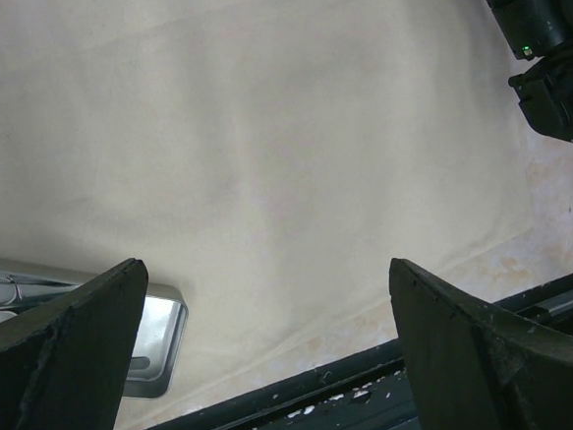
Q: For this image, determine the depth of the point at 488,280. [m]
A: 0.499
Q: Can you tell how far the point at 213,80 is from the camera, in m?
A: 0.335
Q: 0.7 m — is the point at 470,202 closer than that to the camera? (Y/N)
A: Y
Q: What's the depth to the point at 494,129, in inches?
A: 18.0
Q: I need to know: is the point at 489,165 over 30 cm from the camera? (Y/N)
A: Y
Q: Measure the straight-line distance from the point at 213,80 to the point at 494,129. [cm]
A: 30.5
